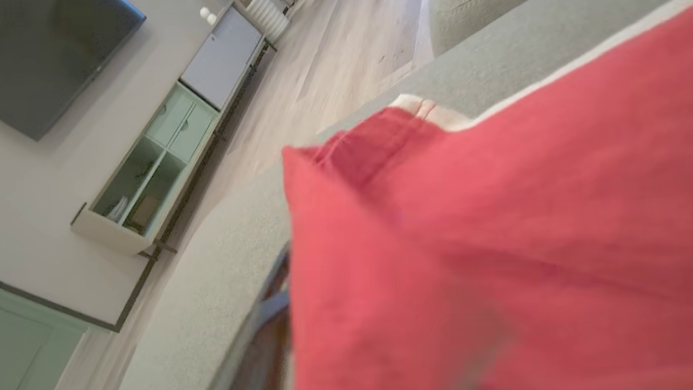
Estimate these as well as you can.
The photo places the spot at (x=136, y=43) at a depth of 8 feet.
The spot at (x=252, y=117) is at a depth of 7 feet.
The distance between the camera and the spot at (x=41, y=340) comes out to 6 feet.
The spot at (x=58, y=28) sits 6 feet from the camera.
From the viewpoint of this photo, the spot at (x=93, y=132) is 6 feet away.
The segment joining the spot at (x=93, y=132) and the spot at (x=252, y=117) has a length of 3 feet.
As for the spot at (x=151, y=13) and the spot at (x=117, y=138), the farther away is the spot at (x=151, y=13).
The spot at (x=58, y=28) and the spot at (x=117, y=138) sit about 2 feet from each other.
